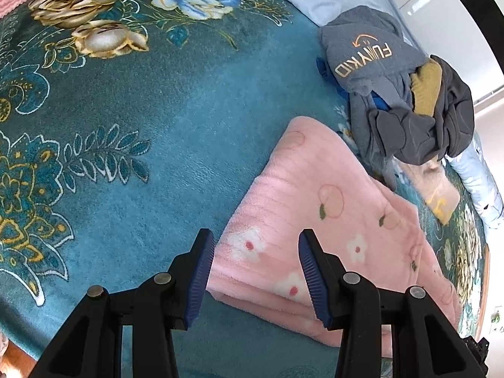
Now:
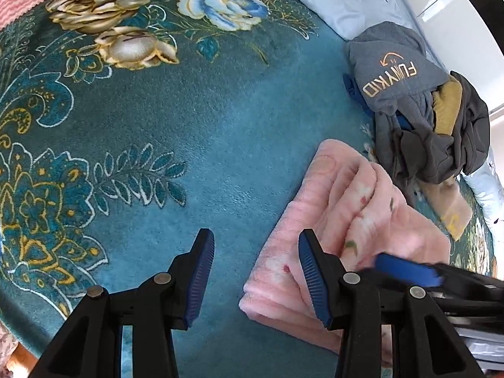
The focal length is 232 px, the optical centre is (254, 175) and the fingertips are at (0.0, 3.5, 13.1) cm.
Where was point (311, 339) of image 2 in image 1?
[282, 323]
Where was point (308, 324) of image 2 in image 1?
[279, 306]
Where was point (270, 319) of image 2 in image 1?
[235, 299]
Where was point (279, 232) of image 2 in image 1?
[244, 207]
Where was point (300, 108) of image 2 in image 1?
[269, 89]
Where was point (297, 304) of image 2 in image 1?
[262, 283]
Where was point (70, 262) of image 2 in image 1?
[40, 239]
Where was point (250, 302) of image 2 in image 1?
[213, 281]
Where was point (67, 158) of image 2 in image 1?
[41, 141]
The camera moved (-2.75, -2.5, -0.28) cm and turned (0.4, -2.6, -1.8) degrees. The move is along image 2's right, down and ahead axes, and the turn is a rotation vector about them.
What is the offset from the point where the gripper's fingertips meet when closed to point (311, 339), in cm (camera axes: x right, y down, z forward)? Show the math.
Same point in image 1: (282, 323)
Lens distortion: too large to triangulate
Depth by eye ≈ 20.4 cm
Right of the camera ≈ 6.3 cm
Down from the camera ≈ 18.1 cm
From the fingertips = (right, down, depth) − fingertips = (6.3, 18.1, 20.4) − (0.0, 3.5, 13.1) = (6.3, 14.6, 7.3) cm
Between the fingers? no
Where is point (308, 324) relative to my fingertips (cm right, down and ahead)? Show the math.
Same point in image 1: (279, 306)
Lens distortion: too large to triangulate
Depth by eye ≈ 19.2 cm
Right of the camera ≈ 5.4 cm
Down from the camera ≈ 14.8 cm
From the fingertips = (right, down, depth) − fingertips = (5.4, 14.8, 19.2) − (0.0, 3.5, 13.1) = (5.4, 11.3, 6.1) cm
Between the fingers? no
